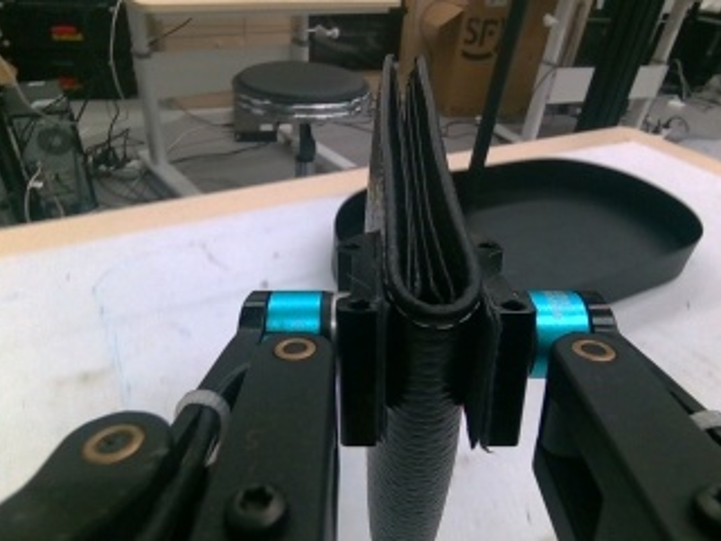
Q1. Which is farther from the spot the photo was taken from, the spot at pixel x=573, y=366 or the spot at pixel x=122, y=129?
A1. The spot at pixel x=122, y=129.

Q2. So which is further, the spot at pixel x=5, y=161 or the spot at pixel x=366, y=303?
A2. The spot at pixel x=5, y=161.

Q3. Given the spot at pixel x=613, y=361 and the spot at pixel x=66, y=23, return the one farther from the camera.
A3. The spot at pixel x=66, y=23.

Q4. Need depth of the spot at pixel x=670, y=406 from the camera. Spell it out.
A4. Six centimetres.

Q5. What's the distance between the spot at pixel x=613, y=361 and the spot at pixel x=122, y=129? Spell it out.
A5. Two hundred eleven centimetres.

